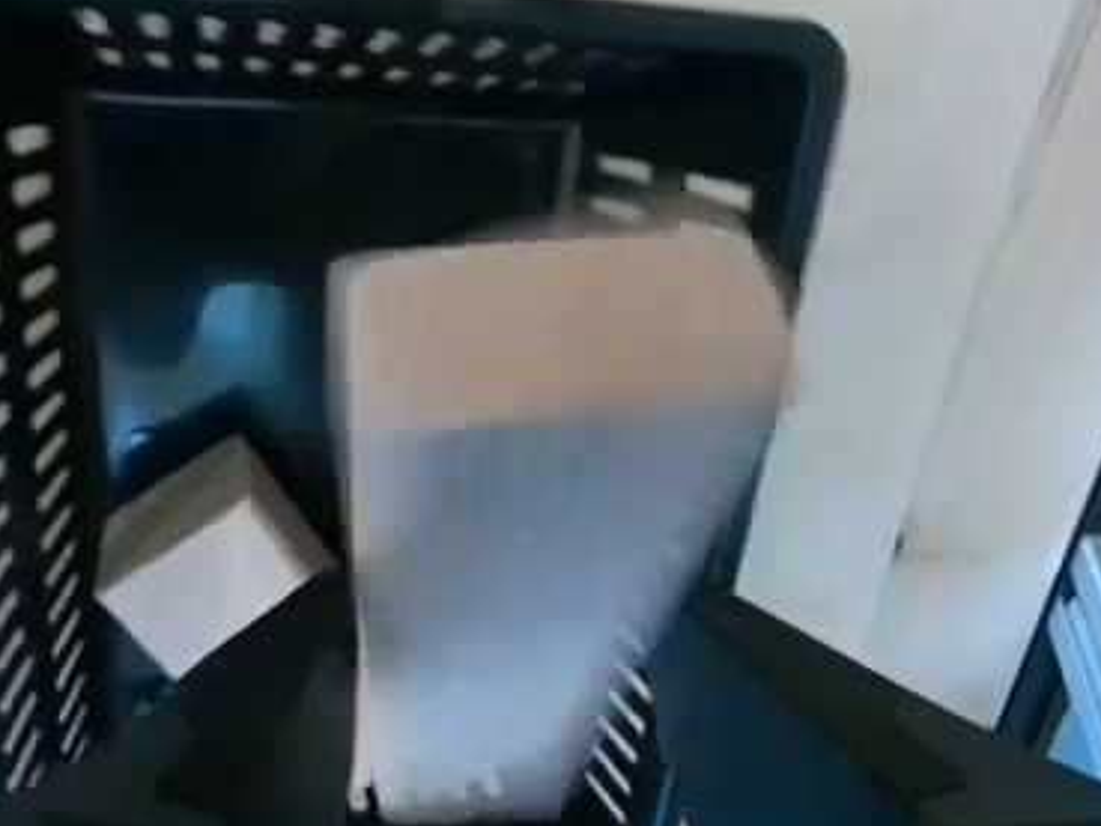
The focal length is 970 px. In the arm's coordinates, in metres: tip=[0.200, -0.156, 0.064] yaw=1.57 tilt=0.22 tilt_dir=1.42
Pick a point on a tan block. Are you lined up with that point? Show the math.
Tan block: pixel (544, 502)
Going straight down, the gripper lands at: (513, 618)
Error right in the picture ≈ -0.006 m (measured in the arm's xy plane; from this camera angle, the point appears right of the landing spot)
Error up in the picture ≈ 0.026 m
Picture right, in the arm's axes = (cos(yaw), sin(yaw)) = (cos(1.57), sin(1.57)) = (0.001, 1.000)
Picture up, in the arm's axes = (-sin(yaw), cos(yaw)) = (-1.000, 0.001)
Move = error right × picture right + error up × picture up = -0.006 × (0.001, 1.000) + 0.026 × (-1.000, 0.001) = (-0.026, -0.006) m
Goal = tip + move = (0.200, -0.156) + (-0.026, -0.006) = (0.174, -0.162) m
Length of the move = √((-0.026)² + (-0.006)²) = 0.027 m
Lined up (within 0.02 m)? 0.027 ≥ 0.02, so no
